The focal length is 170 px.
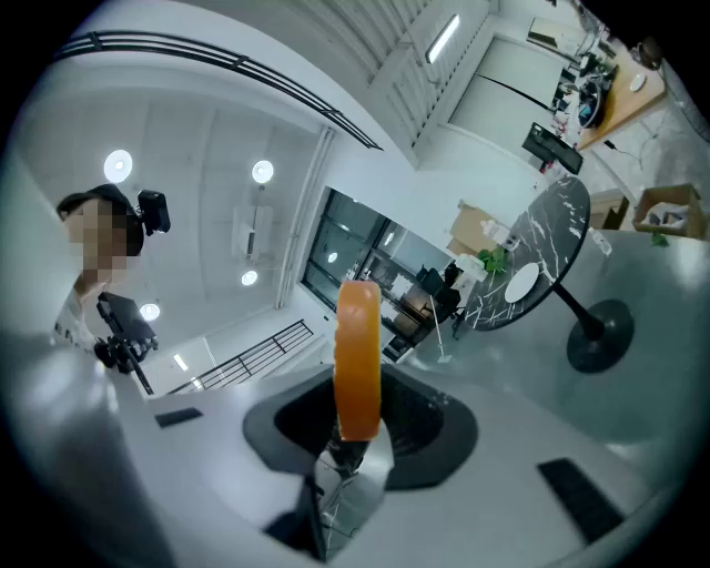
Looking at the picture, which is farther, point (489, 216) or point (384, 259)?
point (384, 259)

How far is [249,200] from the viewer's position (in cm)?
343.3

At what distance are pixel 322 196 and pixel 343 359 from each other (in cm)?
508.5

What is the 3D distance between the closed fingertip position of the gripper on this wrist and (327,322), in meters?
5.535

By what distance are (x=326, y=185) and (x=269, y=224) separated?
1.954 m

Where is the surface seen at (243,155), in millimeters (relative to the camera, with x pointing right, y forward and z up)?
(-2538, 2678, 2749)

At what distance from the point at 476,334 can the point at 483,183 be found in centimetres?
277.1

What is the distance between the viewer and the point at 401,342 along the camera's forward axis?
179.44 inches

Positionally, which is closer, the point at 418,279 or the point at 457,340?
the point at 457,340

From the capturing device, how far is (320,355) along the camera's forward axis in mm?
5623

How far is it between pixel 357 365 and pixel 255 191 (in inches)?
189.02

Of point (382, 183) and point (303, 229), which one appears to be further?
point (303, 229)

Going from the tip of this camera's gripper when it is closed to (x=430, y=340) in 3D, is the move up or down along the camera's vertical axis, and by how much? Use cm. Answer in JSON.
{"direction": "down", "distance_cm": 124.1}

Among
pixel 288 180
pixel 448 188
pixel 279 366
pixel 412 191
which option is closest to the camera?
pixel 448 188

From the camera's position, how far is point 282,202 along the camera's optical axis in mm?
4179

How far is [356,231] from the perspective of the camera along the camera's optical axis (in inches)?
176.71

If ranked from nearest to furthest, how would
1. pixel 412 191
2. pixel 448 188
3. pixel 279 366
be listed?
pixel 448 188 → pixel 412 191 → pixel 279 366

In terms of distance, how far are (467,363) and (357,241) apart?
3.773 metres

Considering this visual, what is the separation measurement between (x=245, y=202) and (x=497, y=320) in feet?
15.952

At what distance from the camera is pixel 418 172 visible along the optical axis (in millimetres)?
3063

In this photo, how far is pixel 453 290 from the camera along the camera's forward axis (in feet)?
8.123

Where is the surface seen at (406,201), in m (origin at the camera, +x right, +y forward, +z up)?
(1.008, 3.395, 1.777)

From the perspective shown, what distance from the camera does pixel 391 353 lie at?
4.822m

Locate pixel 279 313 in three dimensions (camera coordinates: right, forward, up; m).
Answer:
(-3.074, 5.903, -1.171)

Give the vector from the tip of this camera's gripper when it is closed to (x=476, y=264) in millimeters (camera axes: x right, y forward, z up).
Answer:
(663, 730, 154)

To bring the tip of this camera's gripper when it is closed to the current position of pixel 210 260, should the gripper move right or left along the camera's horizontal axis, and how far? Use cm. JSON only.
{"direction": "left", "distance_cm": 380.2}

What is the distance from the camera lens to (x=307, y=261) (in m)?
5.596
